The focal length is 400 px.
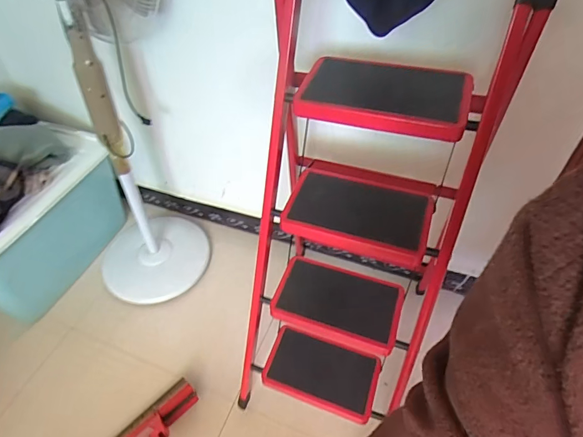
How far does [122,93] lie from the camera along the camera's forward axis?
45.86 inches

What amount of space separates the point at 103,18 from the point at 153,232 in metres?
0.73

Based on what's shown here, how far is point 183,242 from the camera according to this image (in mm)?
1433

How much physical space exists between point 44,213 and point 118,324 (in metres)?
0.42

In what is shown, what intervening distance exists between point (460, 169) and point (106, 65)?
0.96 meters

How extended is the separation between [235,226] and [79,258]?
0.56 m

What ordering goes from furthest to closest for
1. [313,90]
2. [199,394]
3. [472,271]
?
1. [472,271]
2. [199,394]
3. [313,90]

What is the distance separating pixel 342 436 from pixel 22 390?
0.94 meters

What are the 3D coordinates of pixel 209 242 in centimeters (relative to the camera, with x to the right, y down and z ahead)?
(-30.6, 9.0, 146.7)

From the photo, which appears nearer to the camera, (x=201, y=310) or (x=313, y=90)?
(x=313, y=90)

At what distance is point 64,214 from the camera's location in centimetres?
125.2

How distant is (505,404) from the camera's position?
0.608 ft

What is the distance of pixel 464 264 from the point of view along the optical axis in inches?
47.88

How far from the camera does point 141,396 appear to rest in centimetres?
109.4

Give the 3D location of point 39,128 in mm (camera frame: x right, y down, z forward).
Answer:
(-837, -300, 1258)

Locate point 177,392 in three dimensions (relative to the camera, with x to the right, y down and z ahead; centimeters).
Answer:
(-30.9, 46.9, 105.1)

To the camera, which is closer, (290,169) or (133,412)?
(290,169)

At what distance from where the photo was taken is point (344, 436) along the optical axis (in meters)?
1.02

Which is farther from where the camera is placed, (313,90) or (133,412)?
(133,412)

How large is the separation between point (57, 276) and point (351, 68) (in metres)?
1.13

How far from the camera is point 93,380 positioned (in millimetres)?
1146

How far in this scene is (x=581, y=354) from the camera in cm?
14.3

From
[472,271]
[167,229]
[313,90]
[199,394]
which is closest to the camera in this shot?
[313,90]
